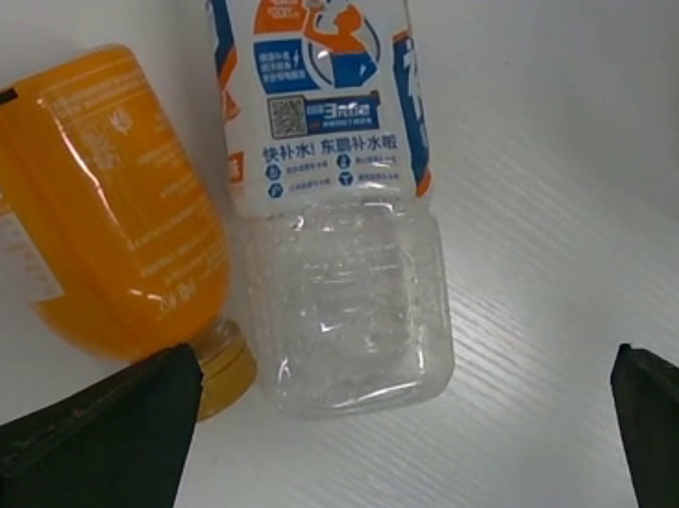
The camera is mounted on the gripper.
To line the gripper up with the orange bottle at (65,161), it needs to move 92 mm left.
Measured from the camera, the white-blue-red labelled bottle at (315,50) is 214 mm away.
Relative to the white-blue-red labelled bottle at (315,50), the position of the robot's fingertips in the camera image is lower.
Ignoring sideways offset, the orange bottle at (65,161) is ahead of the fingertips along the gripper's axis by 65 mm.
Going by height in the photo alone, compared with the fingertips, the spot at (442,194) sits higher.
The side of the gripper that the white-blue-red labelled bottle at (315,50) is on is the left.
